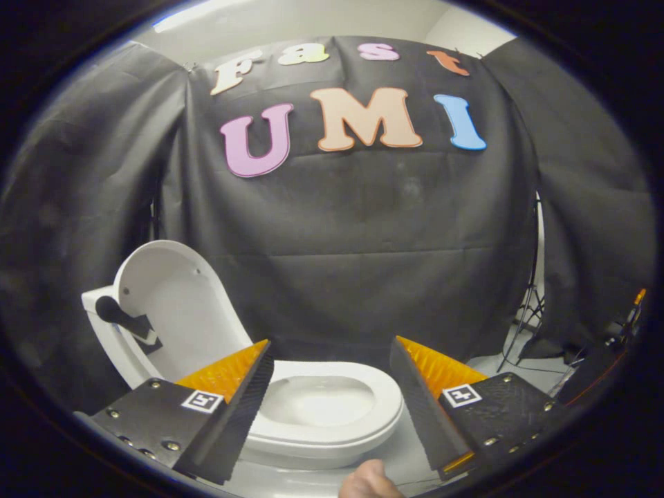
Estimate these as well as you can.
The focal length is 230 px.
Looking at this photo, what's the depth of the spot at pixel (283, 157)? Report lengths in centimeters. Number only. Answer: 76.3
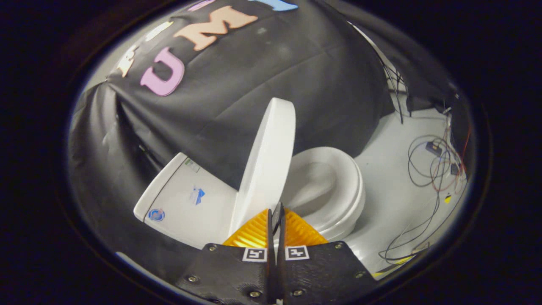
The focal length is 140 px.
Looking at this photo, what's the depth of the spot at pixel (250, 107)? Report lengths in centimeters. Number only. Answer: 64.3
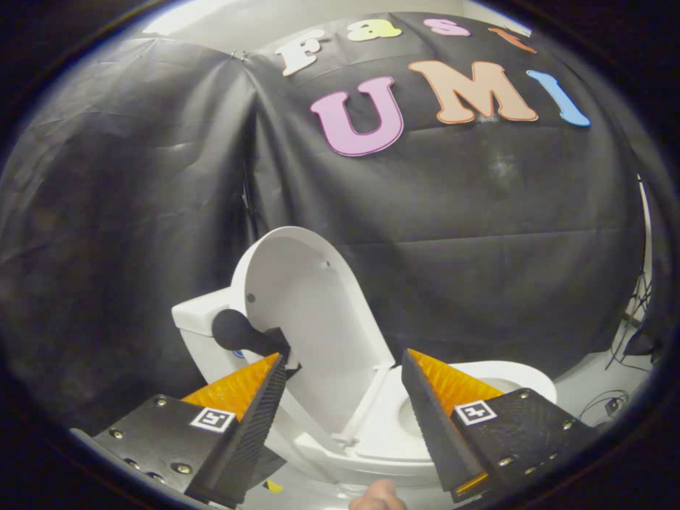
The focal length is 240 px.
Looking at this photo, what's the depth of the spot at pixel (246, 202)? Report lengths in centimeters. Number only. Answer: 78.4
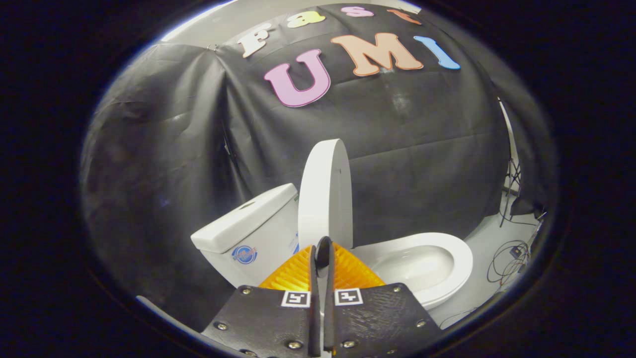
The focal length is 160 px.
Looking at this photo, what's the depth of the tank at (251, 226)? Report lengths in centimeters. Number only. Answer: 28.3
